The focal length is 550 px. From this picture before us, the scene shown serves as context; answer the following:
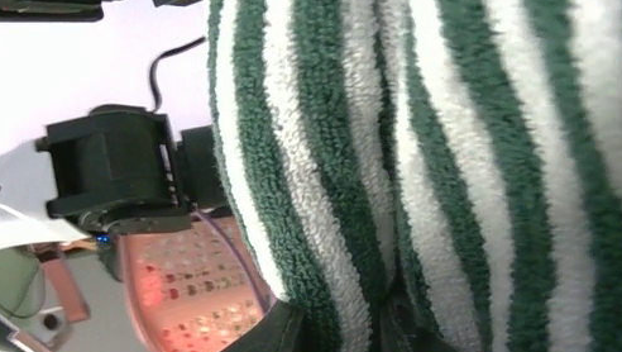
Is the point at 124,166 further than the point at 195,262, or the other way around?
the point at 195,262

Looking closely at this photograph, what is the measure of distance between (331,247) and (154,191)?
0.281 m

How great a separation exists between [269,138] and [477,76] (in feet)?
0.149

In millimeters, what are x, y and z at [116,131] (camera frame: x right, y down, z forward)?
(-130, -29, 383)

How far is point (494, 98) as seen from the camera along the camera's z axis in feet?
0.290

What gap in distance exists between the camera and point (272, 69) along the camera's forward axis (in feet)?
0.370

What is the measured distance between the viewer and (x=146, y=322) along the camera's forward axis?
0.750 meters

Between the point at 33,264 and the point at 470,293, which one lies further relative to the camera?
the point at 33,264

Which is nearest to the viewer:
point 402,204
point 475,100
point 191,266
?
point 475,100

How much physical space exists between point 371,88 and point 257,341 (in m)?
0.053

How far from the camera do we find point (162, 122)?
0.422 meters

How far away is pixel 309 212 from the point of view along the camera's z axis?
11.7 centimetres

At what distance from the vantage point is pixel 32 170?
37.3 cm

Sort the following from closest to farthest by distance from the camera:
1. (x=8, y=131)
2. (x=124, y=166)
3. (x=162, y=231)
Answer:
(x=124, y=166) < (x=162, y=231) < (x=8, y=131)

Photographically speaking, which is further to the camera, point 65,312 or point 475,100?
point 65,312

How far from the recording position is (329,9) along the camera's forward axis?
0.107 meters

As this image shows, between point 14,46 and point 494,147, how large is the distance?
2.137 ft

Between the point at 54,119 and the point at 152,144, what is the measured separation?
0.362 metres

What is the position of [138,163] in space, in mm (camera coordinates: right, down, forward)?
(-116, -7, 380)

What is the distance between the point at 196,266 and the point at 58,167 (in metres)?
0.428

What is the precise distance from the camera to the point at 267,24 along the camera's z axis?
11.3cm

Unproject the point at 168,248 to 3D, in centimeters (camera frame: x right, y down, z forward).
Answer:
(-20.3, 10.6, 79.6)

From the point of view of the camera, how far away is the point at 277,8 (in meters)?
0.112
